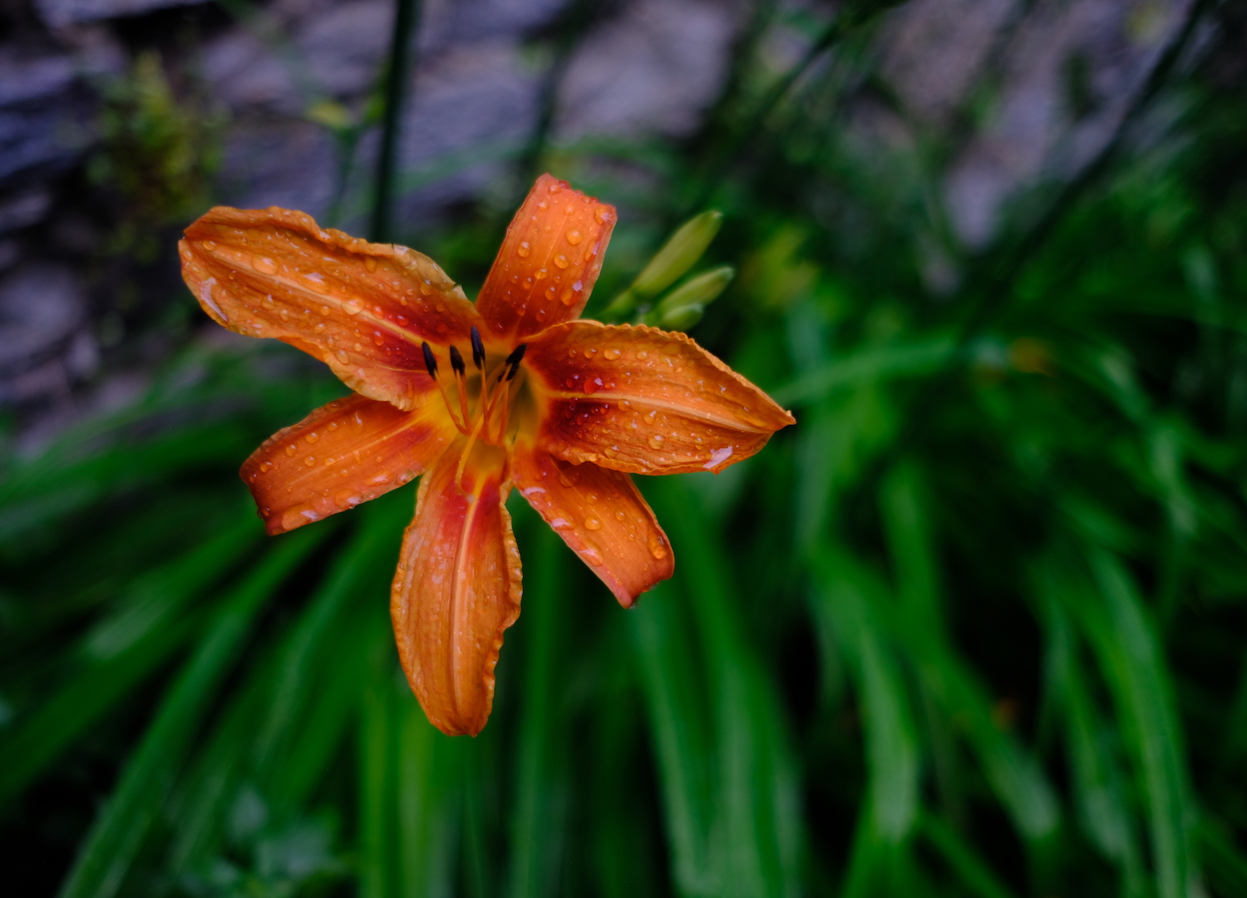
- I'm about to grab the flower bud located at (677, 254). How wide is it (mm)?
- 7 millimeters
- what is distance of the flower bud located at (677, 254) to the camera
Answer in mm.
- 165 millimeters
